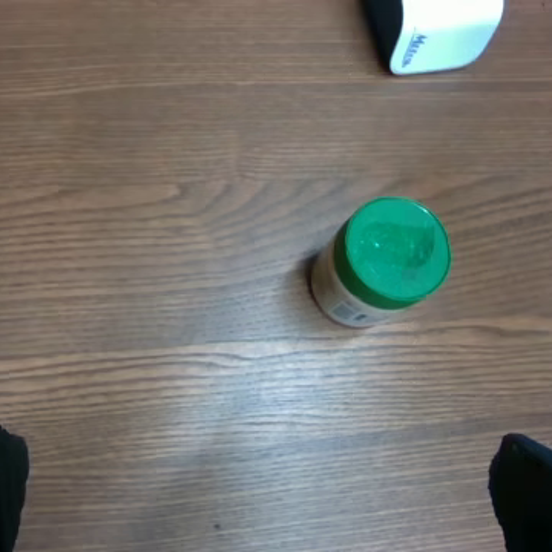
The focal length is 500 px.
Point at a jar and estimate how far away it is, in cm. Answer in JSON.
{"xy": [382, 262], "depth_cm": 28.6}
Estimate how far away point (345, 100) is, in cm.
41.7
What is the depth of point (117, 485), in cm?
31.3
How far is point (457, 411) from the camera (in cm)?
35.5
